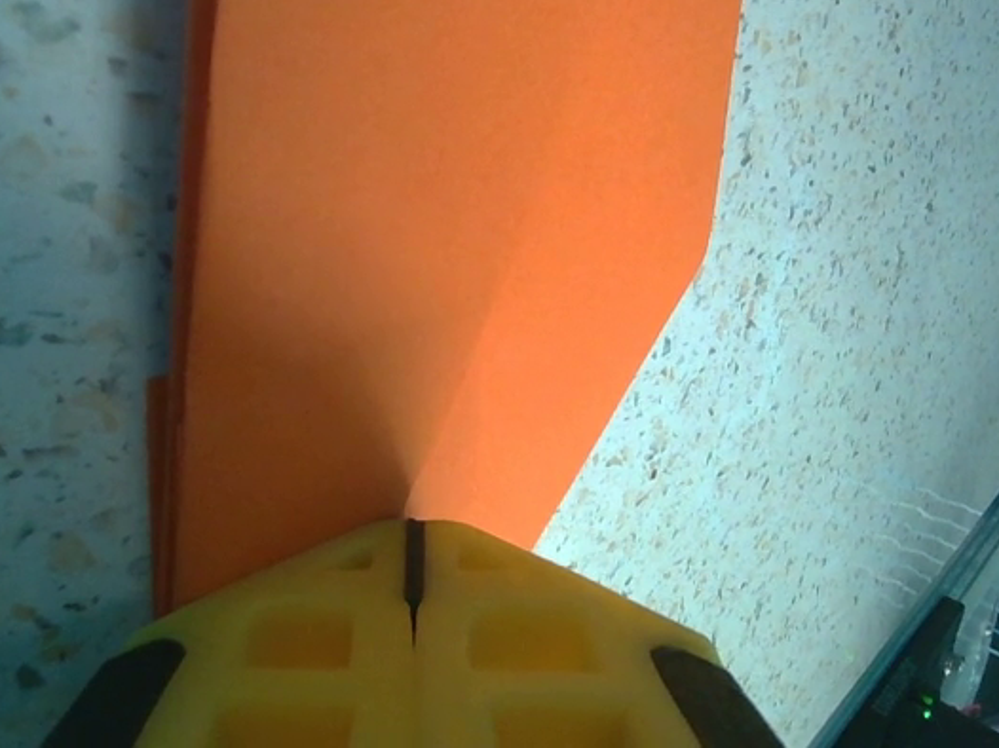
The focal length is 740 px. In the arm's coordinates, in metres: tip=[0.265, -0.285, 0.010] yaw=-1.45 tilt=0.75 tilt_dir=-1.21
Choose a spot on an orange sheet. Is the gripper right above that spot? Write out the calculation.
Orange sheet: at (449, 205)
Going straight down, the gripper lands at: (400, 552)
Error right in the picture: about 0.002 m
Error up in the picture: about 0.045 m
Picture right, in the arm's axes = (cos(yaw), sin(yaw)) = (cos(-1.45), sin(-1.45)) = (0.121, -0.993)
Picture up, in the arm's axes = (-sin(yaw), cos(yaw)) = (0.993, 0.121)
Move = error right * picture right + error up * picture up = 0.002 * (0.121, -0.993) + 0.045 * (0.993, 0.121) = (0.045, 0.003) m
Goal = tip + move = (0.265, -0.285) + (0.045, 0.003) = (0.310, -0.282) m
Distance to move = sqrt(0.045^2 + 0.003^2) = 0.045 m
Lined up (within 0.02 m)? 0.045 >= 0.02, so no
